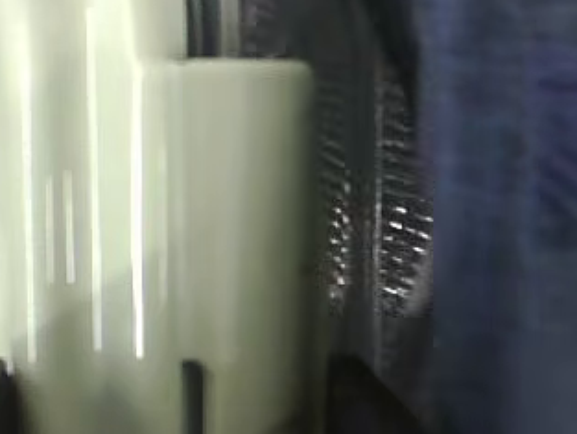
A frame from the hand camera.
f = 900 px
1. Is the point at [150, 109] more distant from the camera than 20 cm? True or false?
False.
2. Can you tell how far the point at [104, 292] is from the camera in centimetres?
9.4 cm.
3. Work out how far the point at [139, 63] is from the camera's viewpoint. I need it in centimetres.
8.8 cm.
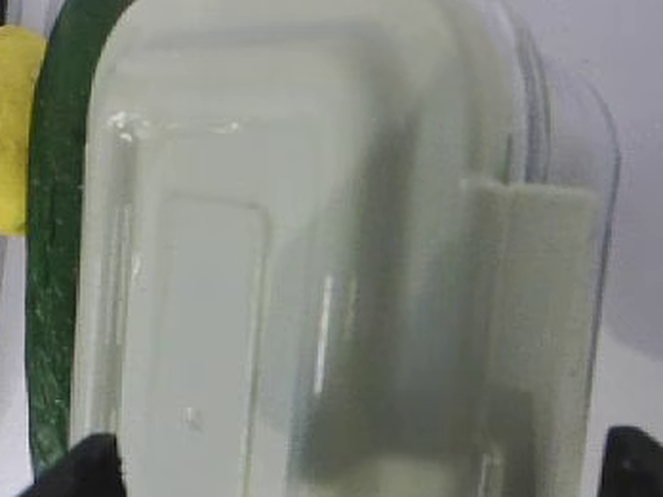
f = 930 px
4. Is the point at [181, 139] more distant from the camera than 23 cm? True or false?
False.
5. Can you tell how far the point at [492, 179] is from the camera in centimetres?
11.4 cm.
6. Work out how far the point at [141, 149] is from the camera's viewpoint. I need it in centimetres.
16.2 cm.
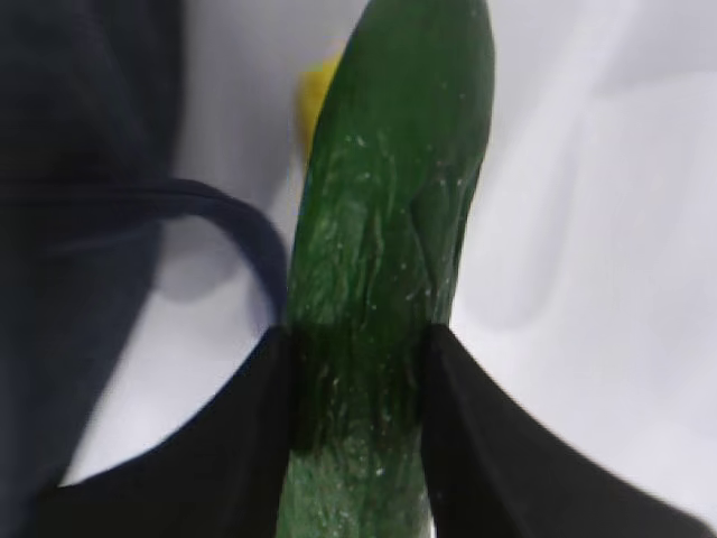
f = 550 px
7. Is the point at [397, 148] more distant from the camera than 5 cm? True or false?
True.
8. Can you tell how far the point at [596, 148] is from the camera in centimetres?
20.2 cm.
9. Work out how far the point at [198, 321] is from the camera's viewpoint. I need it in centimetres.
27.1 cm.
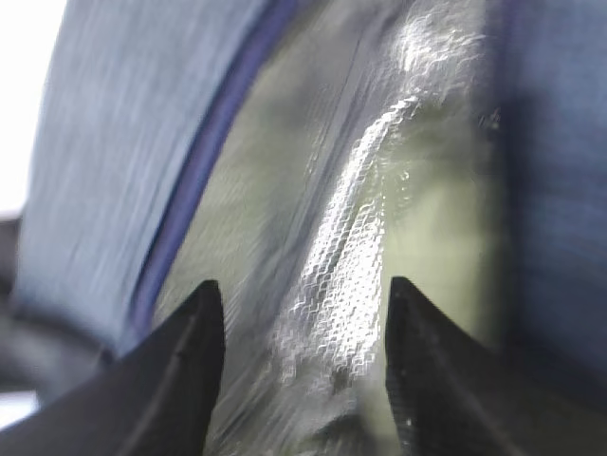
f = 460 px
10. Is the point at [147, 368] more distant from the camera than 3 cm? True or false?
True.
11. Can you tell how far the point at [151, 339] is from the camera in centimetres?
8.6 cm.
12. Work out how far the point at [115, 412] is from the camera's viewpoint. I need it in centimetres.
6.6 cm.
